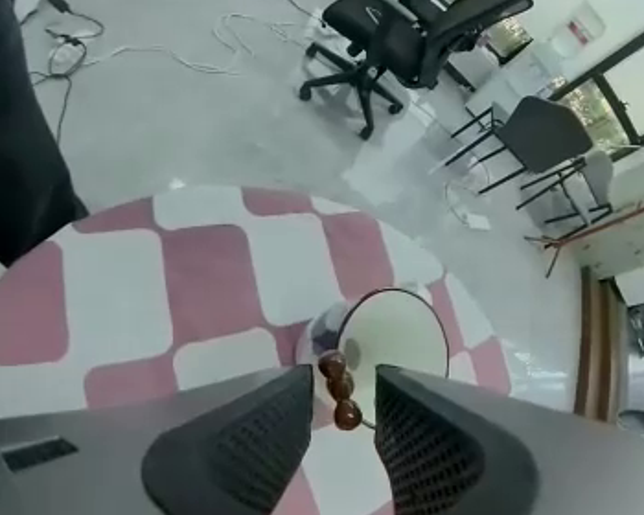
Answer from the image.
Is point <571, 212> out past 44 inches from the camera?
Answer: Yes
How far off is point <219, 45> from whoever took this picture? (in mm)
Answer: About 1138 millimeters
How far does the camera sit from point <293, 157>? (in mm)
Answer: About 1162 millimeters
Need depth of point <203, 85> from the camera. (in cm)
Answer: About 105.5 centimeters
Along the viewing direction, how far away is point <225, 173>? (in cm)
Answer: About 101.8 centimeters
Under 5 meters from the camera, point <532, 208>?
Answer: Yes
